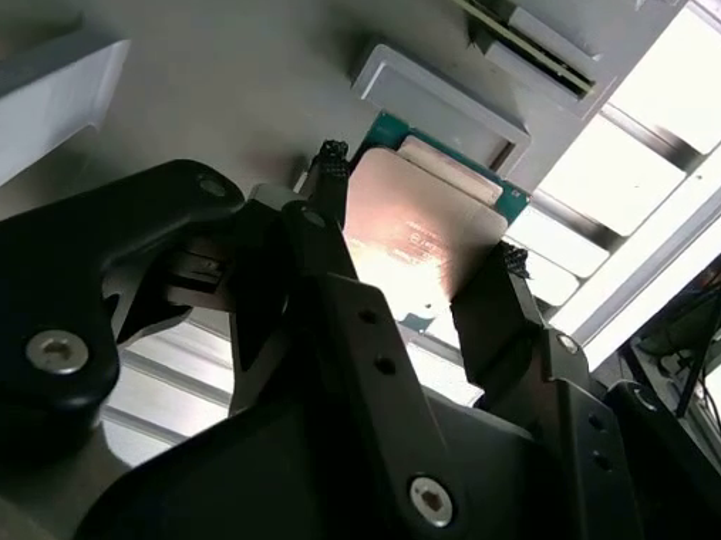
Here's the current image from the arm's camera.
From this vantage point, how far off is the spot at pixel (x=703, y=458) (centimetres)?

9.8 centimetres

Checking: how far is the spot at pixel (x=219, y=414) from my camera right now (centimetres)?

27.7 centimetres

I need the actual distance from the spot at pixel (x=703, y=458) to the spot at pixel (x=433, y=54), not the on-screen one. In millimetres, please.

133 millimetres

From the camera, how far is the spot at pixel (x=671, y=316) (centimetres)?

118.6 centimetres

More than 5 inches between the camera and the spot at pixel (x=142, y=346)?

yep

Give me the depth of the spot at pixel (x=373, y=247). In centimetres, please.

14.6 centimetres

